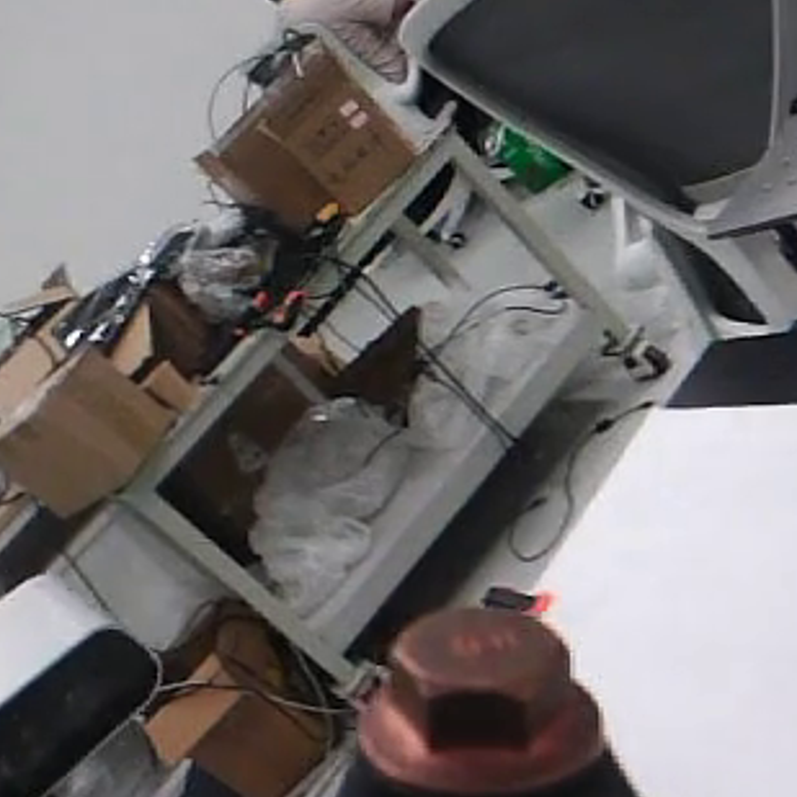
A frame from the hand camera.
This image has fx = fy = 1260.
1. If the copper bolt at (478, 713) were set centered on the box at (78, 442), would some of the box at (78, 442) still show around it when seen from above?
yes
2. If claim one is that the box at (78, 442) is narrower than the copper bolt at (478, 713) and claim two is that the box at (78, 442) is wider than the copper bolt at (478, 713), which is accurate, claim one or claim two?
claim two
